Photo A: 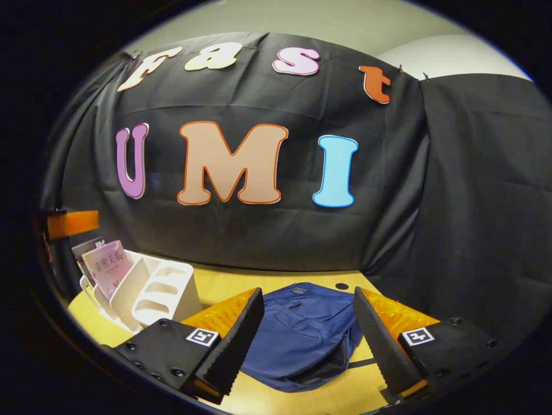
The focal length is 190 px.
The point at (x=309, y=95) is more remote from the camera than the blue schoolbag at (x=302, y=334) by 30.7 cm.
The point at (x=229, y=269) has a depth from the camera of 74.4 cm.
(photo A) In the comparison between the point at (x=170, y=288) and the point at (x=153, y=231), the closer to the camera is the point at (x=170, y=288).
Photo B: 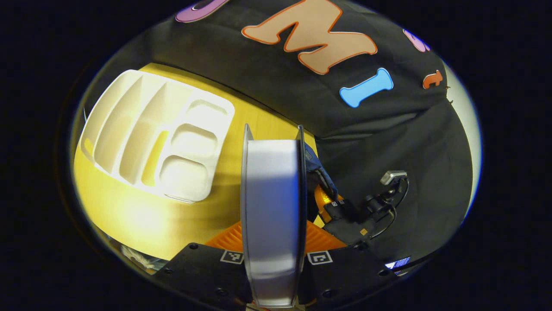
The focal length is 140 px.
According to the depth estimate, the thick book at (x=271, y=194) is 9.2 cm from the camera.
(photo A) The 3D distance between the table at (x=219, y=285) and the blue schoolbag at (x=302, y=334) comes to 42.2 cm.
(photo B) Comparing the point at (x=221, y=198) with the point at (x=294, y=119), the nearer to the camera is the point at (x=221, y=198).
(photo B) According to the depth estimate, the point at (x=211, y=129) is 25.8 cm from the camera.
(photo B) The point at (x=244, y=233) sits 7.9 cm from the camera.
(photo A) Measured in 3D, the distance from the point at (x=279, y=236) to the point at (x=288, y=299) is 31.6 cm.
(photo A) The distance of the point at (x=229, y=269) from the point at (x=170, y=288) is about 42.8 cm.
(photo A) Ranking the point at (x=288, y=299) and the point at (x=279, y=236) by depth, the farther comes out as the point at (x=279, y=236).
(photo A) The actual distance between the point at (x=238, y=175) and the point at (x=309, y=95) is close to 43.8 cm.
